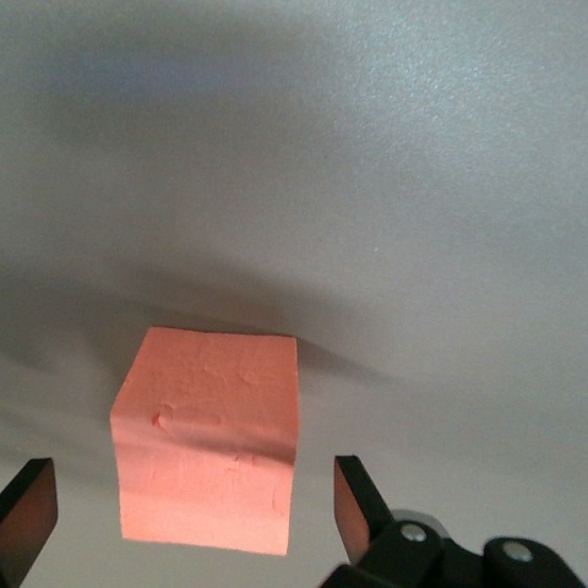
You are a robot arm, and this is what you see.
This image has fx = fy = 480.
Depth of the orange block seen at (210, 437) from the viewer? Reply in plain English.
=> Close to 146 mm.
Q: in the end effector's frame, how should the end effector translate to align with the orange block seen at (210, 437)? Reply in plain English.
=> Slide 5 mm right and 18 mm up.
